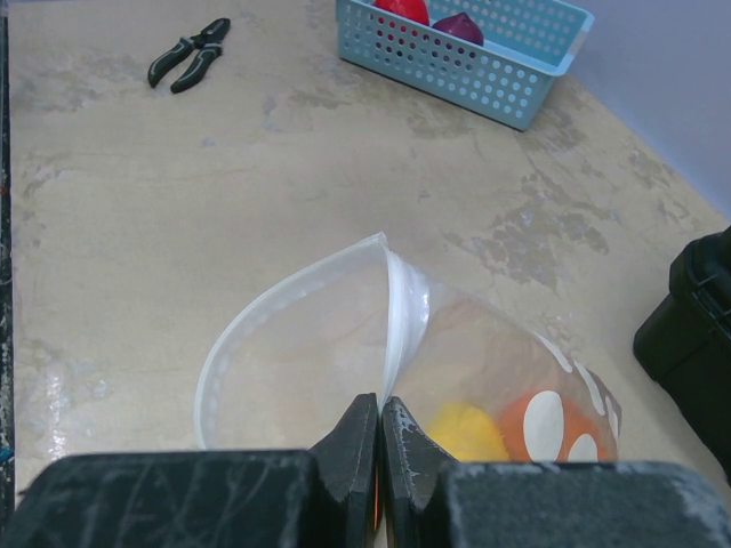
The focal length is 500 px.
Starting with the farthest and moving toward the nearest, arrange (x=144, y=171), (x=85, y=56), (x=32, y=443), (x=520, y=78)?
(x=85, y=56) > (x=520, y=78) > (x=144, y=171) > (x=32, y=443)

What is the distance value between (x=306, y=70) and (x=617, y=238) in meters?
0.426

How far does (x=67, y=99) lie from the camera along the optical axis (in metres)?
0.549

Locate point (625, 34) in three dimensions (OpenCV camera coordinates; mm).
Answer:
(346, -319, 643)

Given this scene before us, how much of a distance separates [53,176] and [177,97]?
0.166 metres

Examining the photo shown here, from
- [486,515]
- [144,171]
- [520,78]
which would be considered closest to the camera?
[486,515]

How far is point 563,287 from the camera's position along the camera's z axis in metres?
0.458

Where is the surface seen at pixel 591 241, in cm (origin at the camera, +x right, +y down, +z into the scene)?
(23.3, -3.3, 50.0)

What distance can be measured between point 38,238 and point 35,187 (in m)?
0.065

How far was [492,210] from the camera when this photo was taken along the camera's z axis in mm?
511

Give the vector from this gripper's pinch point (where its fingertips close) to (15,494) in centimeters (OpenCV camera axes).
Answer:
(-21.9, 9.8, 16.4)

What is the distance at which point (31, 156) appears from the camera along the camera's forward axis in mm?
489

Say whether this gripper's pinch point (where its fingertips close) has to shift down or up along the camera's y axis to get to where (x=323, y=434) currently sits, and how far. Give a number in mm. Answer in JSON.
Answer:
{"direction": "down", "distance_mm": 76}

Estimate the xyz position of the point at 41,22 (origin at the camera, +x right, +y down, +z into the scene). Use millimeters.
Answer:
(-406, -316, 638)

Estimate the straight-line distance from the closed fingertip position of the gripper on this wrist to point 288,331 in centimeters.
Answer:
25.5

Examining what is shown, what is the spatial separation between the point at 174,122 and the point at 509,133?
38.8cm

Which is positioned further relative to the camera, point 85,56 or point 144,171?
point 85,56

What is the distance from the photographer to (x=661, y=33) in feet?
1.953

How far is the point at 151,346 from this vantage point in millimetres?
379

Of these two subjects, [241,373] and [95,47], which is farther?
[95,47]

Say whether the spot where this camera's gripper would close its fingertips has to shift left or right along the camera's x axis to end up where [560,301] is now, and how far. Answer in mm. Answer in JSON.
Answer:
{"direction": "right", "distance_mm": 174}

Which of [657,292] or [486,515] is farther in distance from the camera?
[657,292]

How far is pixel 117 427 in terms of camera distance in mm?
340

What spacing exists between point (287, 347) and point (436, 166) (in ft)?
0.901

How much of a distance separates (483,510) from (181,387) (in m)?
0.365

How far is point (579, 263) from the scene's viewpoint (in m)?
0.479

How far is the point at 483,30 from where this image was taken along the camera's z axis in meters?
0.729
